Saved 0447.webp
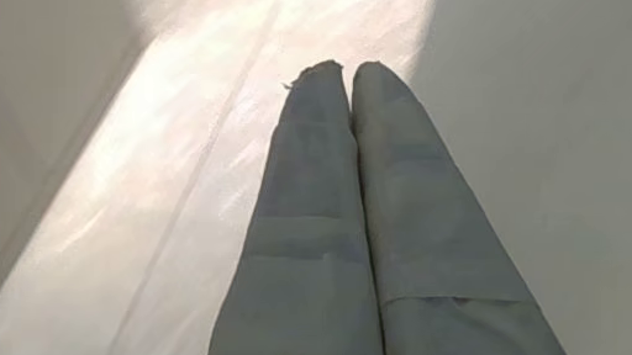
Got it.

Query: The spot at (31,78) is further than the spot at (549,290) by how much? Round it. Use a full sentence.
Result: Along the optical axis, the spot at (31,78) is offset behind the spot at (549,290) by 4ft.
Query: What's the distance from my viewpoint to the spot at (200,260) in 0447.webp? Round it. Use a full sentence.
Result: The distance between the lens and the spot at (200,260) in 0447.webp is 6ft.
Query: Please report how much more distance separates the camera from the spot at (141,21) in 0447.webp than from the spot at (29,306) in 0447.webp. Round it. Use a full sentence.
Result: Subtracting the depth of the spot at (29,306) in 0447.webp from that of the spot at (141,21) in 0447.webp gives 2ft.
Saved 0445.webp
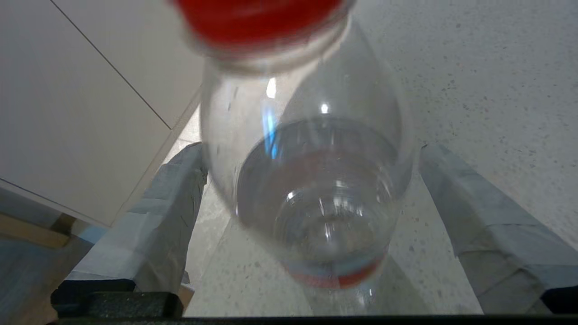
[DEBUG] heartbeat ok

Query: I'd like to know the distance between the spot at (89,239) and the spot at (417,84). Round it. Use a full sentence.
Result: distance from the spot at (89,239) to the spot at (417,84) is roughly 5ft
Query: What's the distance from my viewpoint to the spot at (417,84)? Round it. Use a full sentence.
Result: The range from the camera to the spot at (417,84) is 1ft.
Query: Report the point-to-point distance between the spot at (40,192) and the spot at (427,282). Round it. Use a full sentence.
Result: Between the spot at (40,192) and the spot at (427,282), the distance is 4ft.
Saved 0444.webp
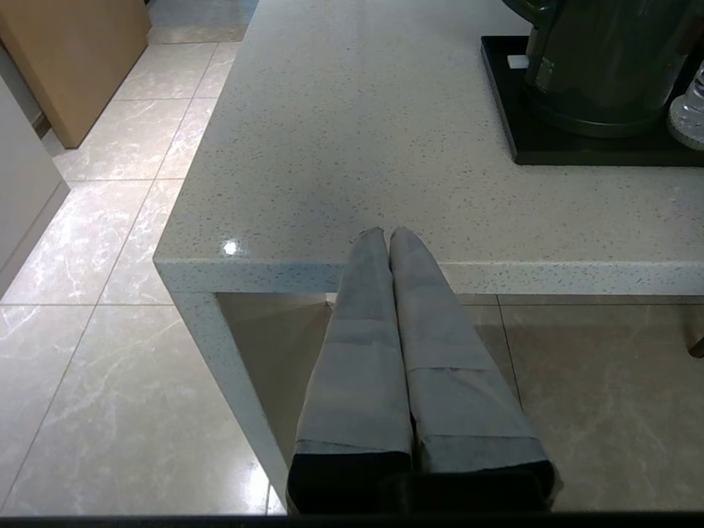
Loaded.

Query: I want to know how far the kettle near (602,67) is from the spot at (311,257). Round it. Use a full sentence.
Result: The distance from the kettle near (602,67) to the spot at (311,257) is 1ft.
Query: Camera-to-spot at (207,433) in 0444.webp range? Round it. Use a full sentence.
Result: Seen from the camera, the spot at (207,433) in 0444.webp lies at a depth of 4ft.
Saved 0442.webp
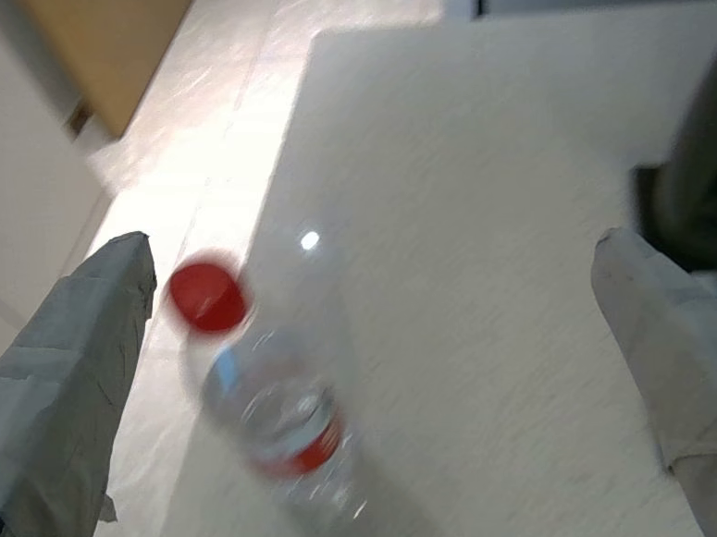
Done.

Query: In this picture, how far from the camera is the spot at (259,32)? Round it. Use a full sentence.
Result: From the lens, the spot at (259,32) is about 9ft away.
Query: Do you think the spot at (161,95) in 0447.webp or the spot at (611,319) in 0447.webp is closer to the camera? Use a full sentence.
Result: Looking at the spot at (161,95) in 0447.webp and the spot at (611,319) in 0447.webp, the camera sits closer to the spot at (611,319) in 0447.webp.
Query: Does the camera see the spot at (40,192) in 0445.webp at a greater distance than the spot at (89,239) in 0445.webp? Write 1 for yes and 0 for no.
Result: 0
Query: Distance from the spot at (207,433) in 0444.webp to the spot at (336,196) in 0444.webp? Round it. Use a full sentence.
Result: The direct distance between the spot at (336,196) in 0444.webp and the spot at (207,433) in 0444.webp works out to 3ft.
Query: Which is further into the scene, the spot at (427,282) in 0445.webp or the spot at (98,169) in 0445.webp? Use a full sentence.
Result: Of the spot at (427,282) in 0445.webp and the spot at (98,169) in 0445.webp, the more remote from the camera is the spot at (98,169) in 0445.webp.
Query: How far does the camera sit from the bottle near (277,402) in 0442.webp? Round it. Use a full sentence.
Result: The bottle near (277,402) in 0442.webp is at a depth of 1ft.
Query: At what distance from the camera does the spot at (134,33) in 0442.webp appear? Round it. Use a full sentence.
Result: The range from the camera to the spot at (134,33) in 0442.webp is 8ft.
